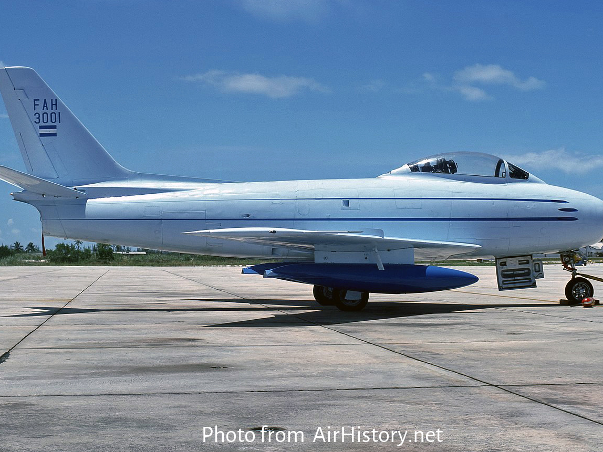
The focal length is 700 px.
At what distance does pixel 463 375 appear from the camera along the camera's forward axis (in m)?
7.45

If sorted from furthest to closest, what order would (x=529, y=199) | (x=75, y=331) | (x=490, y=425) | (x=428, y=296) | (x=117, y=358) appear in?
(x=428, y=296) → (x=529, y=199) → (x=75, y=331) → (x=117, y=358) → (x=490, y=425)

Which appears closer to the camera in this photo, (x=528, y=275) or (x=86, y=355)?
(x=86, y=355)

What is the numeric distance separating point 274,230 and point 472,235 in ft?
16.7

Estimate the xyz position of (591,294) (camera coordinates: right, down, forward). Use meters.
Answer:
(7.26, 1.71, 17.29)

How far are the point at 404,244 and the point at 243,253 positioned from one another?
13.2ft

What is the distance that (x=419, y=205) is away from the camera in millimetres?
16126

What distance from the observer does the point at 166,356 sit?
29.9 ft

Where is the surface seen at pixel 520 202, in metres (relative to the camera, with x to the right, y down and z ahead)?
(5.22, -0.56, 16.46)

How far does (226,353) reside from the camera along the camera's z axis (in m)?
9.34

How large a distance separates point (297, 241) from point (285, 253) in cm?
164

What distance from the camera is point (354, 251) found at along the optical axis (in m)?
15.4

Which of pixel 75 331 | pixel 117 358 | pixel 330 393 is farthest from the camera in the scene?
pixel 75 331

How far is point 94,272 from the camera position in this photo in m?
48.3

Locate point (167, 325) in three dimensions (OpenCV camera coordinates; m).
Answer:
(-2.53, 1.87, 13.23)

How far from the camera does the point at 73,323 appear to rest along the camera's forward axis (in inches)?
535

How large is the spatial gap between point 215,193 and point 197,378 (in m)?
9.48

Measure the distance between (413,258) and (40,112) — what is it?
373 inches

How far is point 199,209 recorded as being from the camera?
16262 millimetres

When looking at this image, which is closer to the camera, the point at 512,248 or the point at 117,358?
the point at 117,358

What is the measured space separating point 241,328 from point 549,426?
25.8 ft

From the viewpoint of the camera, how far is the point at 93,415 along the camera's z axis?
5.72m

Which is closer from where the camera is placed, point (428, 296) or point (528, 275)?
point (528, 275)
